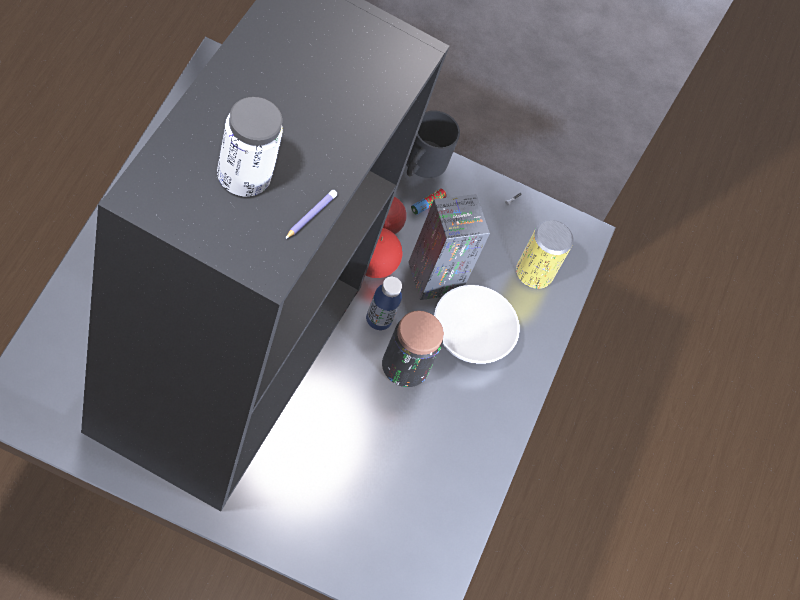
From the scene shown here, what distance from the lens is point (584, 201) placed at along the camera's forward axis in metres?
3.294

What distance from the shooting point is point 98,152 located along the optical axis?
11.862 ft

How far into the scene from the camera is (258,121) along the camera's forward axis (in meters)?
1.825

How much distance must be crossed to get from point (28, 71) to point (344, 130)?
1888 mm

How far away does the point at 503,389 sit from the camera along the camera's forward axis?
260.4 centimetres

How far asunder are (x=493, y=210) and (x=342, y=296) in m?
0.336

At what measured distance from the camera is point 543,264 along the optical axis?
2639 mm

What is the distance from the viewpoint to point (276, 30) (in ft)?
6.718

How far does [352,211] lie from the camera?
231.6cm

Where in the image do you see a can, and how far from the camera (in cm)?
(544,254), 261.5 cm

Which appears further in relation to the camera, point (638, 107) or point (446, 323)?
point (638, 107)

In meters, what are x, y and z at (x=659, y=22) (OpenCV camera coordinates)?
(0.455, -0.487, 2.820)

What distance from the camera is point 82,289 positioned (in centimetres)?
253.8

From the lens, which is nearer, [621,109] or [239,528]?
[239,528]

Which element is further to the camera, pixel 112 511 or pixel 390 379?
pixel 112 511

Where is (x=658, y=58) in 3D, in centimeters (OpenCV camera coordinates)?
(46.5, -43.4, 289.0)

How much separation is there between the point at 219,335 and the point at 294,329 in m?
0.237

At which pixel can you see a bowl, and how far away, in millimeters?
[477, 324], 2649 millimeters

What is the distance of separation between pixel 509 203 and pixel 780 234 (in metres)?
1.335
